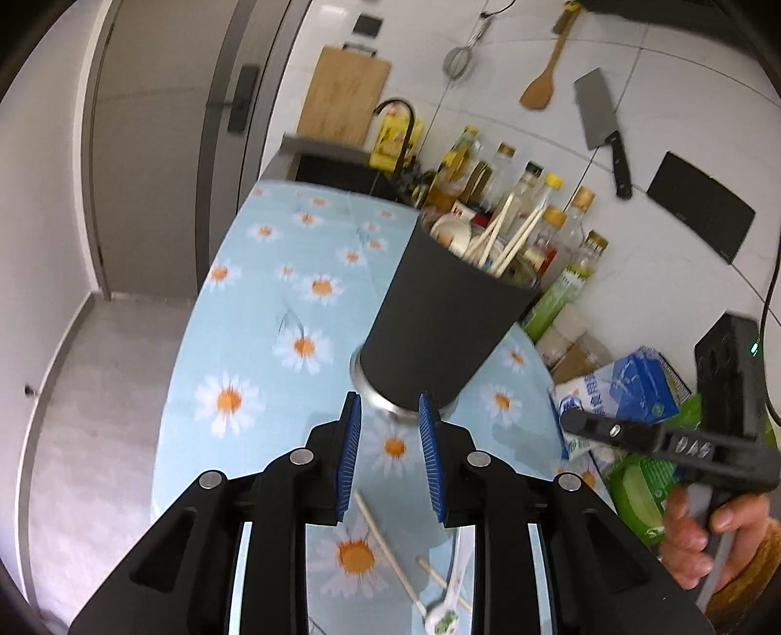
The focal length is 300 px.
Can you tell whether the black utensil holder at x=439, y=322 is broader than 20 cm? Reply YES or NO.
NO
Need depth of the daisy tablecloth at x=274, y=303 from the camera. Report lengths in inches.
~12.8 in
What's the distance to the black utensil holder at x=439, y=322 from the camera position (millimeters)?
~205 mm
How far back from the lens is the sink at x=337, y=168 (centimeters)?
~96.6 cm
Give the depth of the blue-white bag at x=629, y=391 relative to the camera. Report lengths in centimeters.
~28.3 cm
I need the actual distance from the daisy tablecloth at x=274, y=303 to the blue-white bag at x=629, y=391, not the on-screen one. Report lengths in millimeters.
~446 mm
